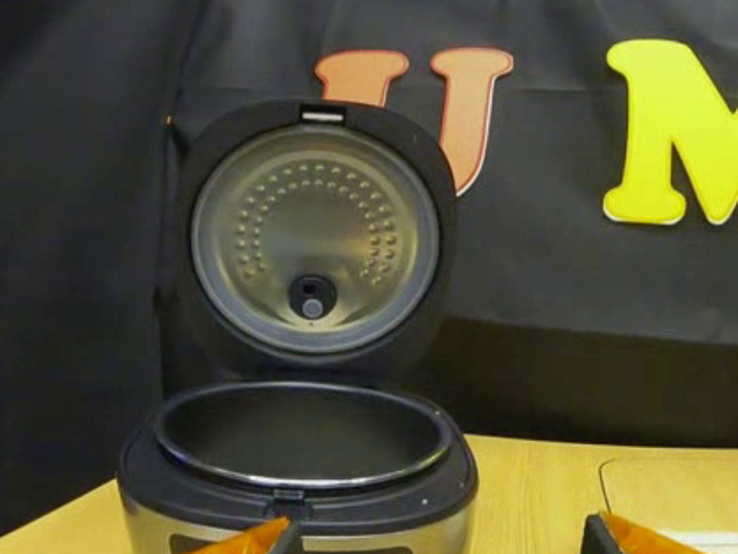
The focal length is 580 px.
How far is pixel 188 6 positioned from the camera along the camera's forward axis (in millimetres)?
927

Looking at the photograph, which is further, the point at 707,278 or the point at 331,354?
the point at 707,278

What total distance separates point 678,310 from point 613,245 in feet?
0.43

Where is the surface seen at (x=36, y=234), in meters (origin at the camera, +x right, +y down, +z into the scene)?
(-0.535, -0.079, 0.782)

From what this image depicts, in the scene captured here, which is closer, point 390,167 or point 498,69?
point 390,167

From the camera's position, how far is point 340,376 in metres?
0.44

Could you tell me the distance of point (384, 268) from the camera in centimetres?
43.6

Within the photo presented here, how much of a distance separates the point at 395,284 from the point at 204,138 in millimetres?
193

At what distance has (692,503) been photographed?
18.68 inches

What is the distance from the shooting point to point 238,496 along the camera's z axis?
9.94 inches

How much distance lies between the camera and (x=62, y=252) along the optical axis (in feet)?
2.67

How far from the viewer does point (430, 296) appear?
1.416ft

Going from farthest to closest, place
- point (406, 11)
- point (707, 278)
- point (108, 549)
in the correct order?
point (406, 11)
point (707, 278)
point (108, 549)

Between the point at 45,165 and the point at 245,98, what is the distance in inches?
14.06

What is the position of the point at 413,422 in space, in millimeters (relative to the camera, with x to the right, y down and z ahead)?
(29, 114, 377)

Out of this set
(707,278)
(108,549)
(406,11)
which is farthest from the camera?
(406,11)

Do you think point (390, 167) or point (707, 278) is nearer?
point (390, 167)

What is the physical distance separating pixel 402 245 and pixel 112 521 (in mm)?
366

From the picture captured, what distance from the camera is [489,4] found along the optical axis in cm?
76.0

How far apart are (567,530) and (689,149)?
21.22 inches

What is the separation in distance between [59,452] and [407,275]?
74.0cm

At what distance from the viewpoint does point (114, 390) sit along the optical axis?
0.87 meters

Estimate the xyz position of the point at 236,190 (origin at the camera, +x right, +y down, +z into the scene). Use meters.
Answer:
(-0.101, -0.073, 0.409)
